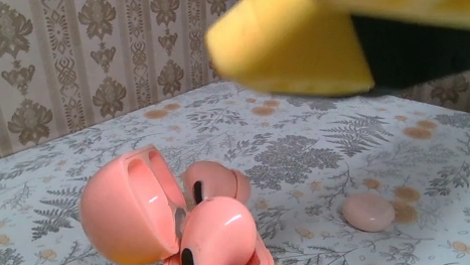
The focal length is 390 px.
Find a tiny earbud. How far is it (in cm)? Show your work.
Position in the image: (220, 233)
Edge pixels: (182, 236), (257, 236)
Size in pixels = 257 - 182 = 75 px
Actual size ≈ 1.5 cm
Distance from the camera = focal length * actual size / size in pixels = 390 * 1.5 / 75 = 7.8 cm
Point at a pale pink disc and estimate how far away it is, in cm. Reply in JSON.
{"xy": [367, 213], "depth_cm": 38.2}
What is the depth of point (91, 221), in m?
0.068
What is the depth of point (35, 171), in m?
0.507
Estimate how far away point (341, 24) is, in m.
0.131
